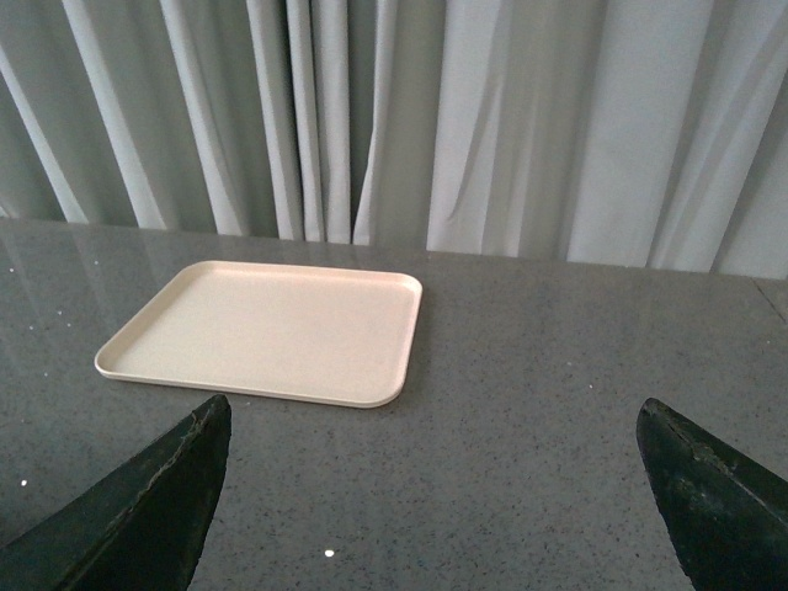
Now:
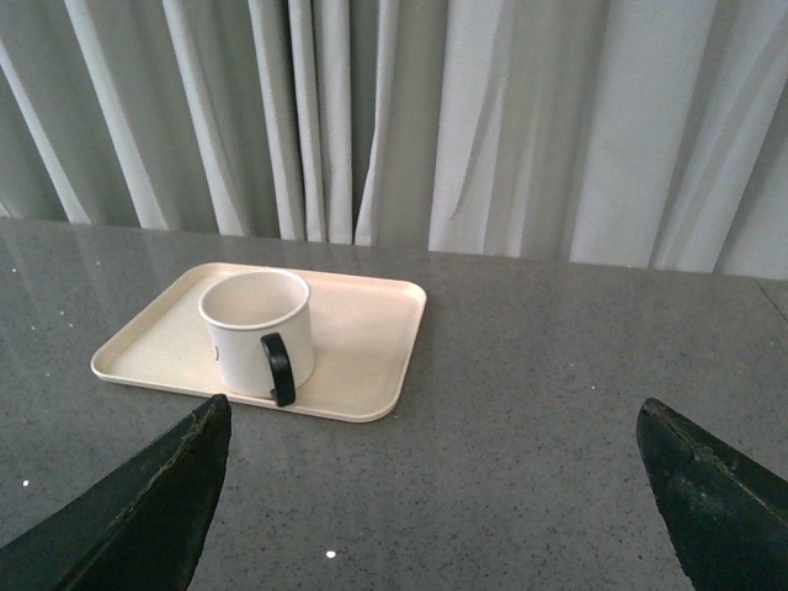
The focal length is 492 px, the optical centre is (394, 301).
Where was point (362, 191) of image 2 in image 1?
[360, 191]
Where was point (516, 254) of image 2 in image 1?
[514, 253]
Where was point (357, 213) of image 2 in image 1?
[355, 213]
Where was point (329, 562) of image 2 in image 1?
[327, 560]
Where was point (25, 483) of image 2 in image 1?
[23, 483]
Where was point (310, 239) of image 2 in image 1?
[309, 239]
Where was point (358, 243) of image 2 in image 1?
[357, 242]
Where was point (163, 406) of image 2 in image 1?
[161, 406]
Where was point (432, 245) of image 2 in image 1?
[430, 245]
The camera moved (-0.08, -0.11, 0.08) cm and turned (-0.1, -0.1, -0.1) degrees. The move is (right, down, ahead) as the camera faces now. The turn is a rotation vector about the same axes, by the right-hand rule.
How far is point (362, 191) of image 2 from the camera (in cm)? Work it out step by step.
Same point in image 1: (360, 191)
Lens distortion: small
With the camera's turn undone = (360, 191) rotated by (0.1, 0.1, 0.1) degrees = (361, 190)
Shift in x = 361 - 362 = -1 px, too small to triangulate
Depth ≈ 66.3 cm
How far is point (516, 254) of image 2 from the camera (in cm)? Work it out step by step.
Same point in image 1: (514, 253)
Lens distortion: small
With the camera's turn undone = (514, 253) rotated by (0.1, 0.1, 0.1) degrees = (515, 252)
Shift in y = 252 - 254 = -2 px, too small to triangulate
Depth ≈ 66.1 cm
